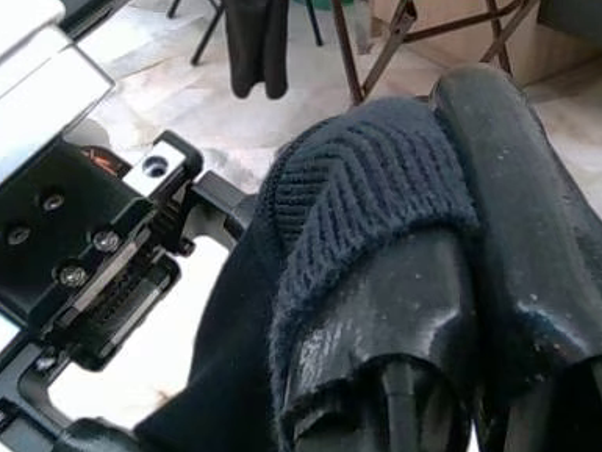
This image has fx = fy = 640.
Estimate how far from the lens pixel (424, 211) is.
Somewhere near 64 mm.
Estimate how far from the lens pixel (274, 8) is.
Somewhere near 869 mm.
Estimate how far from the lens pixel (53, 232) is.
Somewhere near 144 mm.
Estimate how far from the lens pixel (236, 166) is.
Somewhere near 1434 mm.
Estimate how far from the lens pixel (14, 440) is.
Somewhere near 143 mm.
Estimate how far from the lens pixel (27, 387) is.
Somewhere near 145 mm.
